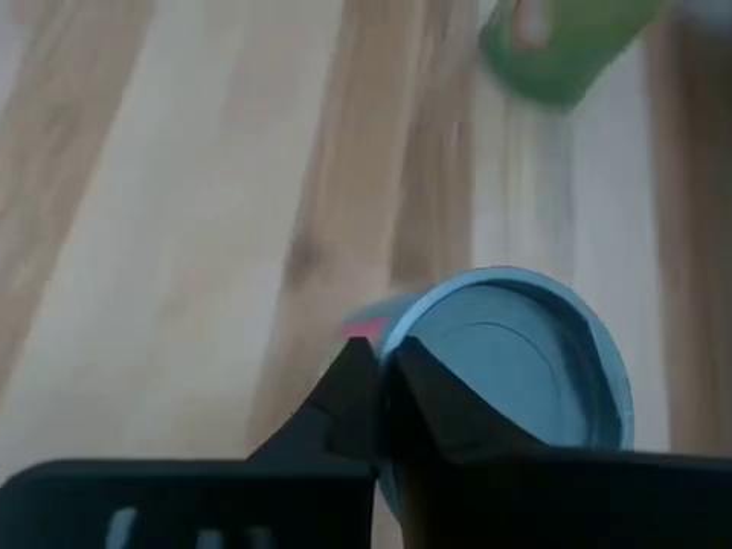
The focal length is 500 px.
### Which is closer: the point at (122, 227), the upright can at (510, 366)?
Should be the upright can at (510, 366).

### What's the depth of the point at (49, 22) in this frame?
Estimated at 8.3 in.

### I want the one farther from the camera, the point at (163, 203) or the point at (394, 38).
The point at (394, 38) sits farther back.

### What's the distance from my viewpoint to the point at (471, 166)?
Somewhere near 9.4 in.

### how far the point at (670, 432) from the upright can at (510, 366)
Around 5.6 in.

